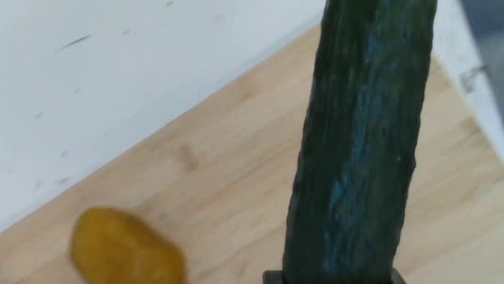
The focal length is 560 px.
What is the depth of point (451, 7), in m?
0.406
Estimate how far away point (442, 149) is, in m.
0.390
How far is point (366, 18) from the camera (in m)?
0.149
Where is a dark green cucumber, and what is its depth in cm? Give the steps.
Position in the image: (355, 166)
Endpoints: (297, 169), (408, 187)
Apparent span = sqrt((408 - 297)**2 + (187 - 169)**2) = 112 px
Real span ~ 3.1 cm
Distance = focal length * real span / apparent span = 560 * 3.1 / 112 = 15.5 cm
